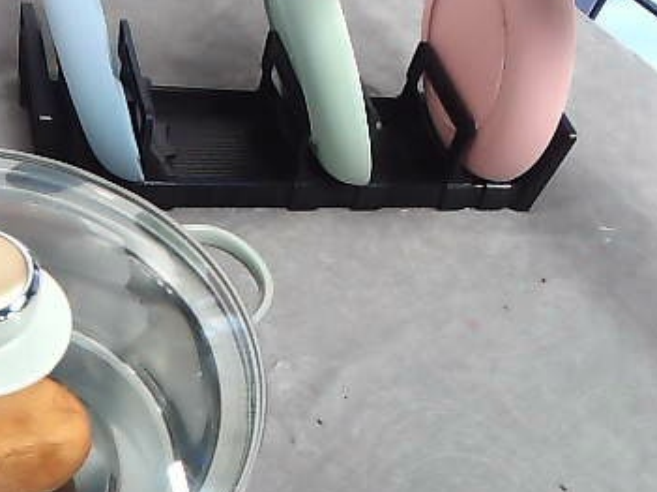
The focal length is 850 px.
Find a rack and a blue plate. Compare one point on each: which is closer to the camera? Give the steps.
Rack: at (285, 133), depth ≈ 65.9 cm
Blue plate: at (83, 42), depth ≈ 47.3 cm
Compare the depths: 47.3 < 65.9
Closer to the camera: blue plate
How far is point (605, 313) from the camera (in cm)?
67.1
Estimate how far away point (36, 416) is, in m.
0.372
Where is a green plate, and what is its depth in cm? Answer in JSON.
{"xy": [321, 51], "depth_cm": 51.6}
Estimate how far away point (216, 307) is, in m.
0.403
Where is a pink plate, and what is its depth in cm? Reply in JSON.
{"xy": [508, 51], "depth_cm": 58.3}
